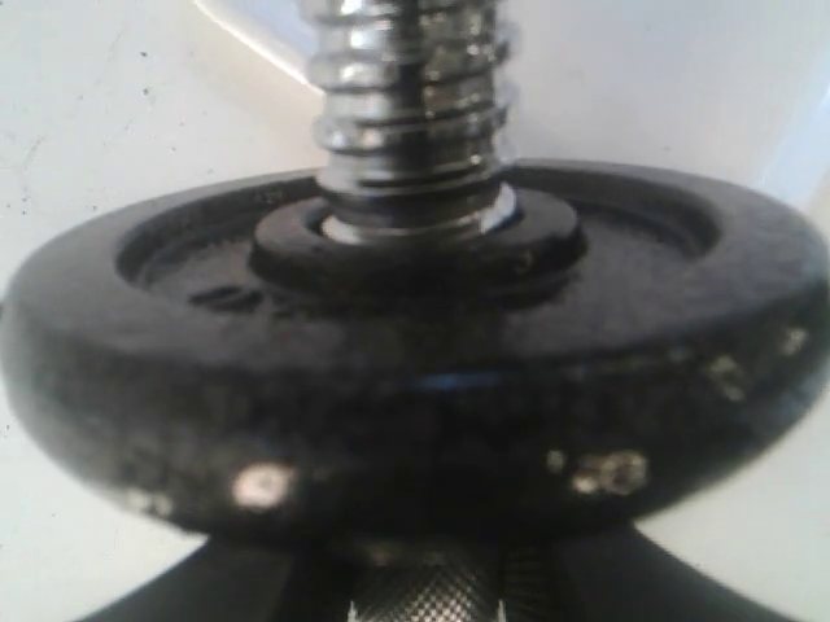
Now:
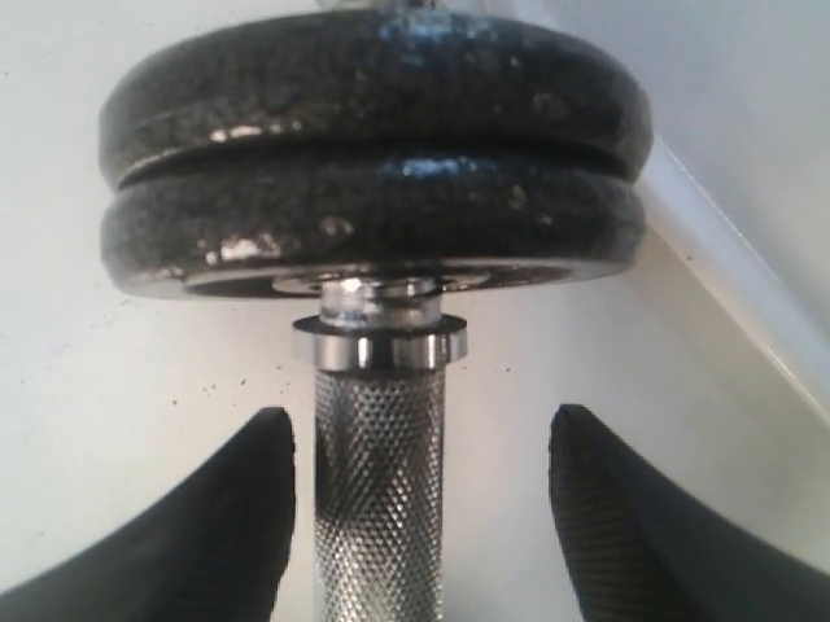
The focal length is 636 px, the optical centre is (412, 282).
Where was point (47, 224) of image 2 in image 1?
out of view
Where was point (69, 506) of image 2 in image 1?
out of view
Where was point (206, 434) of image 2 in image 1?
[33, 477]
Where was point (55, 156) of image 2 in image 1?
out of view
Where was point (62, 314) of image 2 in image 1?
out of view
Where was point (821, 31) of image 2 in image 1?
out of view
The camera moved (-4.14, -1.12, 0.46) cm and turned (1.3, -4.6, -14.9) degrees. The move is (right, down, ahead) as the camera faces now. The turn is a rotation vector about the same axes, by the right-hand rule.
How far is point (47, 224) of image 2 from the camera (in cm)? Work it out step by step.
Same point in image 1: out of view, so can't triangulate
Depth ≈ 16.6 cm
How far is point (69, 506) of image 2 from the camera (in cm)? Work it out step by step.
Same point in image 1: out of view, so can't triangulate
Depth ≈ 17.0 cm
